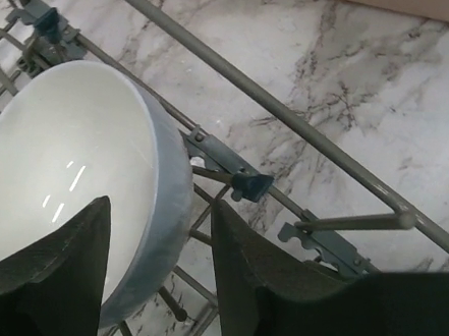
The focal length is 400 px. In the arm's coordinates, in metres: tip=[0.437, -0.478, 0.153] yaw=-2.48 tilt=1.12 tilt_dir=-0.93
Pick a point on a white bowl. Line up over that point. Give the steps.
White bowl: pixel (80, 136)
Where the gripper would land: (160, 208)
Gap right in the picture ~ -0.040 m
Gap up in the picture ~ 0.041 m
Picture right, in the arm's axes = (cos(yaw), sin(yaw)) = (cos(-2.48), sin(-2.48)) = (-0.789, -0.614)
Picture up, in the arm's axes = (-sin(yaw), cos(yaw)) = (0.614, -0.789)
Move = gap right * picture right + gap up * picture up = -0.040 * (-0.789, -0.614) + 0.041 * (0.614, -0.789) = (0.057, -0.008) m
New position = tip + move = (0.437, -0.478) + (0.057, -0.008) = (0.494, -0.486) m
Length of the move = sqrt(0.057**2 + (-0.008)**2) = 0.058 m
Already lined up (within 0.02 m)? 0.058 >= 0.02, so no
